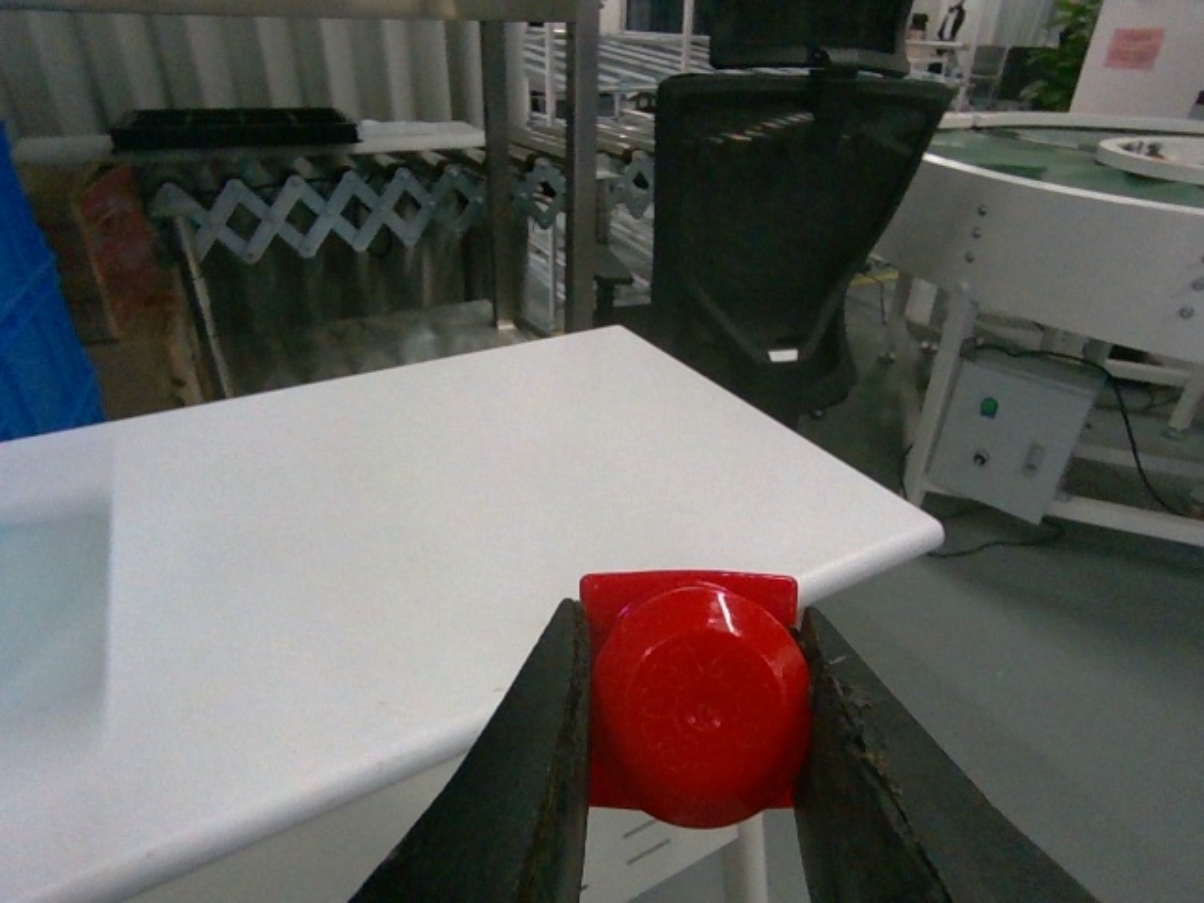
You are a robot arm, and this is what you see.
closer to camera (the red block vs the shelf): The red block
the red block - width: 0.025 meters
